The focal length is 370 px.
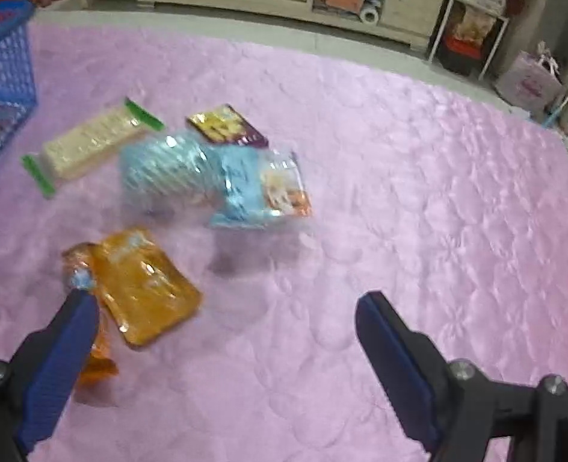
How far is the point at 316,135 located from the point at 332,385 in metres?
0.242

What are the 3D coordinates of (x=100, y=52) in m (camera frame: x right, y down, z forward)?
(-0.241, -0.238, 0.404)

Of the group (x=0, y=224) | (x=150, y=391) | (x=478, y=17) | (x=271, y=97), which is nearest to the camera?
(x=150, y=391)

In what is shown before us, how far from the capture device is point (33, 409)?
0.189 ft

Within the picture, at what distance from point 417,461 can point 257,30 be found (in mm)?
1472

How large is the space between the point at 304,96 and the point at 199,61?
0.140 m

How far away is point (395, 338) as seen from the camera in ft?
0.298

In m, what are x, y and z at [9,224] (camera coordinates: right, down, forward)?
(-0.224, 0.000, 0.242)

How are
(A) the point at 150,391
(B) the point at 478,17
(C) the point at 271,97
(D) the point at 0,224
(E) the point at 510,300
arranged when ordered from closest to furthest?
(A) the point at 150,391
(D) the point at 0,224
(E) the point at 510,300
(C) the point at 271,97
(B) the point at 478,17

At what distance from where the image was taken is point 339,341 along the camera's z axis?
0.815 feet

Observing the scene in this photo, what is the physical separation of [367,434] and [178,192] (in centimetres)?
22.4

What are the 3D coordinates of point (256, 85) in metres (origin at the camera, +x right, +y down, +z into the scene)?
(-0.029, -0.167, 0.402)

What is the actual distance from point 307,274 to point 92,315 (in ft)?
0.630

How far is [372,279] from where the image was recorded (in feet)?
0.924

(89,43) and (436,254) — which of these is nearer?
(436,254)

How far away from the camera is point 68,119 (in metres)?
0.323

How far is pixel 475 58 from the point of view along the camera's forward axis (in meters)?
1.351

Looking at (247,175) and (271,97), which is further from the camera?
(271,97)

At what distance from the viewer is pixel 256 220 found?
0.256 metres

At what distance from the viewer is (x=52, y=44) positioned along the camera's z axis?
0.401 m

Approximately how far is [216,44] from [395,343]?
1.541 feet

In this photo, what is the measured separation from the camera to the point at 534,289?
0.303m

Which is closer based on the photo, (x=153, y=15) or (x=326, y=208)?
(x=326, y=208)
